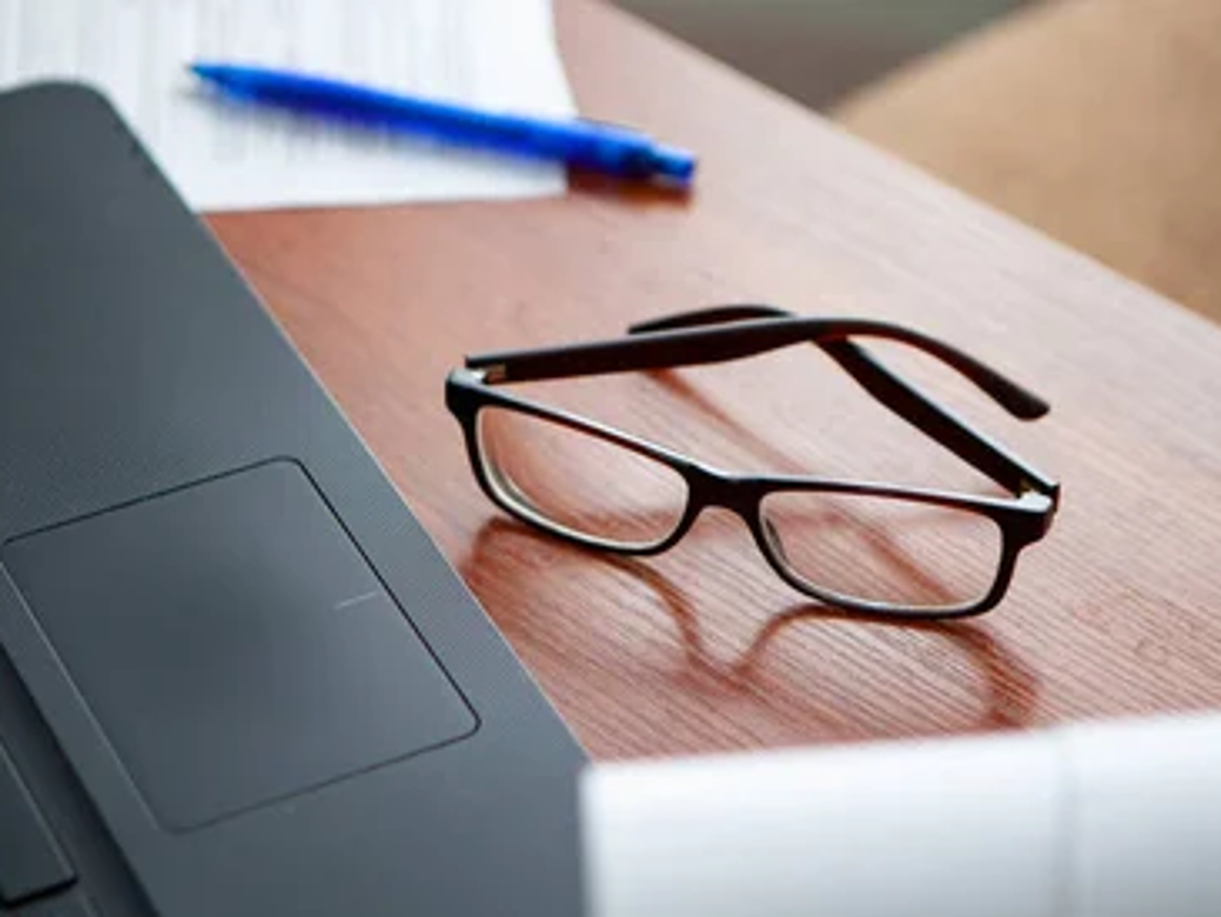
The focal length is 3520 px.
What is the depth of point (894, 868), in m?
0.62
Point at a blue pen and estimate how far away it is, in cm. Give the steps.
Position in the image: (459, 122)
Edge pixels: (192, 68), (694, 169)
Span in the image = √((694 − 192)² + (169 − 68)²) = 512 px
Actual span ≈ 12.9 cm
Distance from the camera = focal length × actual span / span in the image = 3520 × 12.9 / 512 = 88.7 cm
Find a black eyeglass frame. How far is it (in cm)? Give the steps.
Position in the image: (747, 493)
Edge pixels: (446, 386), (1055, 486)
Span in the image = √((1055 − 446)² + (486 − 386)²) = 617 px
Actual span ≈ 14.2 cm
Distance from the camera = focal length × actual span / span in the image = 3520 × 14.2 / 617 = 81.0 cm
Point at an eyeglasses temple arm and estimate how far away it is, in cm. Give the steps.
Position in the image: (894, 399)
Edge pixels: (633, 326), (1058, 483)
Span in the image = √((1058 − 633)² + (483 − 326)²) = 453 px
Actual span ≈ 10.4 cm
Distance from the camera = focal length × actual span / span in the image = 3520 × 10.4 / 453 = 80.8 cm
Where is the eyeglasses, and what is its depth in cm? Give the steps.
Position in the image: (774, 507)
Edge pixels: (446, 399), (1048, 520)
Span in the image = √((1048 − 446)² + (520 − 399)²) = 614 px
Actual span ≈ 14.0 cm
Distance from the camera = focal length × actual span / span in the image = 3520 × 14.0 / 614 = 80.3 cm
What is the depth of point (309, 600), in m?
0.75
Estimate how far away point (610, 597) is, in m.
0.79
